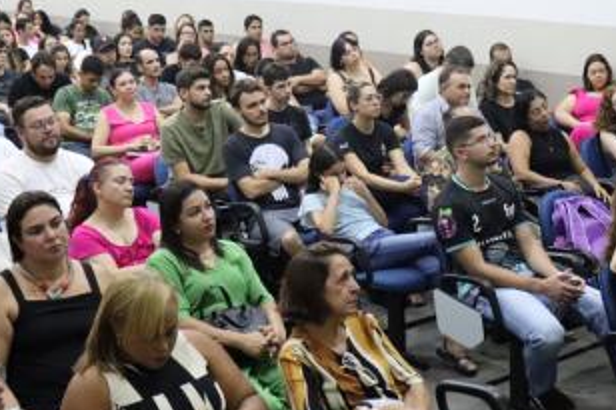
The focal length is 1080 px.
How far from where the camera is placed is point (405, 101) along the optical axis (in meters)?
6.37

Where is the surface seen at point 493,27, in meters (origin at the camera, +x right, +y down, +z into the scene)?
(1.45, -1.39, 8.47)

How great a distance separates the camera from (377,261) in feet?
15.5

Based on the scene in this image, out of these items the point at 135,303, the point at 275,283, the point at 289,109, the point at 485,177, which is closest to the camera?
the point at 135,303

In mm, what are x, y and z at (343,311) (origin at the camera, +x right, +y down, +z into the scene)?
(95, 287, 2912)

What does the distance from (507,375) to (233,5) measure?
7653 mm

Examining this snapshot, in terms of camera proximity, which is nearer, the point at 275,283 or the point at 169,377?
the point at 169,377

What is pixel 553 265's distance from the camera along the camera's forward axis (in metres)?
4.42

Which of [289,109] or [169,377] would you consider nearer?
[169,377]

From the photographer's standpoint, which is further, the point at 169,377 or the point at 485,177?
the point at 485,177

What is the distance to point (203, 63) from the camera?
7358 mm

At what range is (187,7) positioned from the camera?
12391 mm

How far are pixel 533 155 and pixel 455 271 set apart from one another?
154 cm

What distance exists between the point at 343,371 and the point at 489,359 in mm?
2121

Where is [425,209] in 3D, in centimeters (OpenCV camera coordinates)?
(60, 2, 555)

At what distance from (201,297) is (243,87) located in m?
2.10

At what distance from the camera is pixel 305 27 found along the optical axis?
10575 mm

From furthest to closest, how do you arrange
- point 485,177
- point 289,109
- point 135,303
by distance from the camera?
point 289,109, point 485,177, point 135,303

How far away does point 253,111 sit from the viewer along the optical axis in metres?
5.52

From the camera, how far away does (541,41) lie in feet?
26.5

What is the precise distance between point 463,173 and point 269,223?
4.13 feet

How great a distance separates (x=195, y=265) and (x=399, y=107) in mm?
2941

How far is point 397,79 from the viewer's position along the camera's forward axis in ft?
20.6
